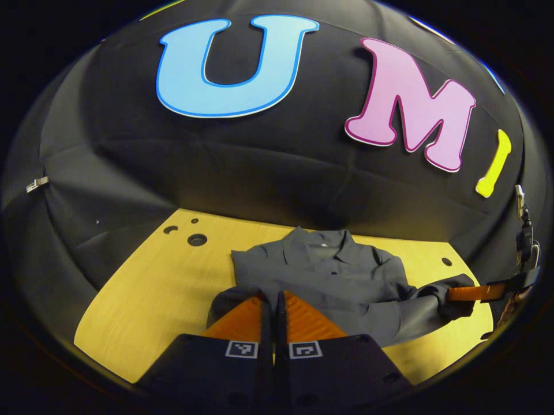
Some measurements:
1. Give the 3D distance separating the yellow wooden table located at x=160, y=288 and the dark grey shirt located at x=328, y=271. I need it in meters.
That's roughly 0.374 meters.
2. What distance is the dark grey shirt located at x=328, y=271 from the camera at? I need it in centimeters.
It's 39.9 centimeters away.
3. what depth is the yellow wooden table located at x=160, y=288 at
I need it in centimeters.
Its depth is about 28.6 centimeters.
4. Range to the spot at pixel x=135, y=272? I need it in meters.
The camera is 0.301 meters from the spot at pixel x=135, y=272.
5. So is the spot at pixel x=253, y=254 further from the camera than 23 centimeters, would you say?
Yes.
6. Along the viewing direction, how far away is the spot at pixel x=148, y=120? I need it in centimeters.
About 31.4 centimeters.
